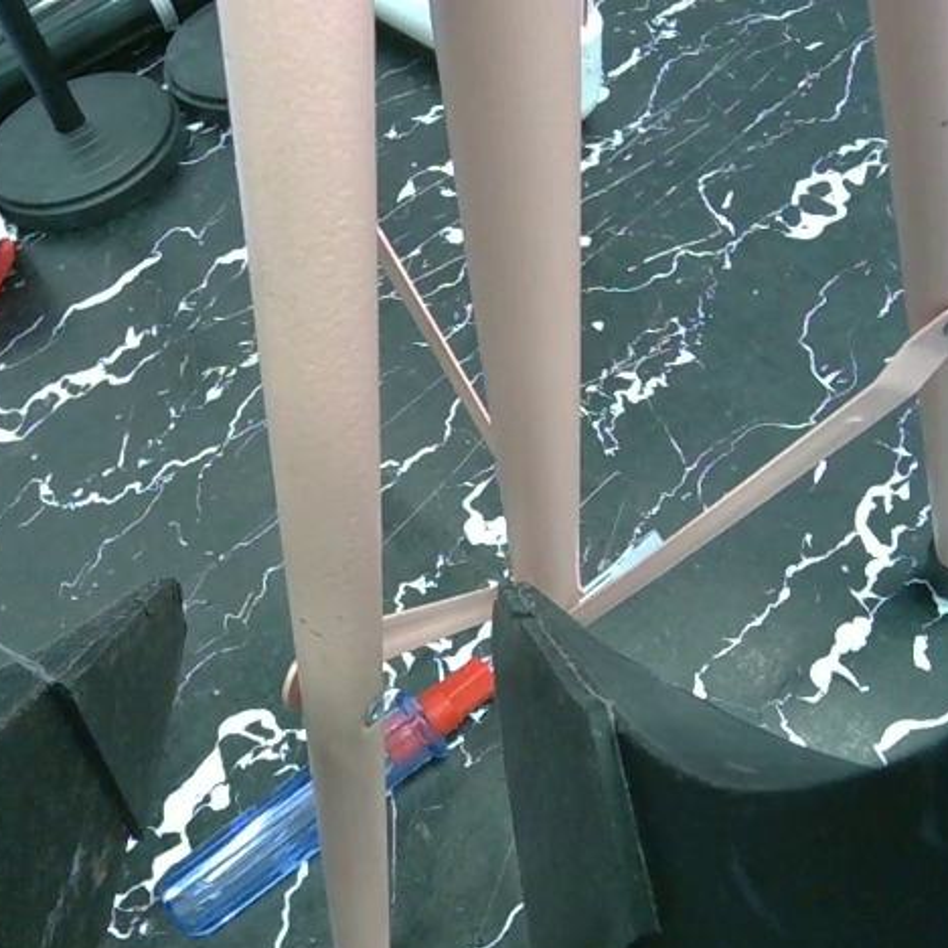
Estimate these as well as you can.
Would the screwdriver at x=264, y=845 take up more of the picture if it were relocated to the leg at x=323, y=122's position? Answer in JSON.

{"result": "yes"}

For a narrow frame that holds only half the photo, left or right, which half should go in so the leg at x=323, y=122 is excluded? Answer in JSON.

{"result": "right"}

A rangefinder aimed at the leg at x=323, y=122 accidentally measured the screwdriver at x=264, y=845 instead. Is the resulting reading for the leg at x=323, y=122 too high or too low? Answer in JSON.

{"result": "too high"}

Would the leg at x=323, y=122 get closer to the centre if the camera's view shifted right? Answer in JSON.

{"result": "no"}

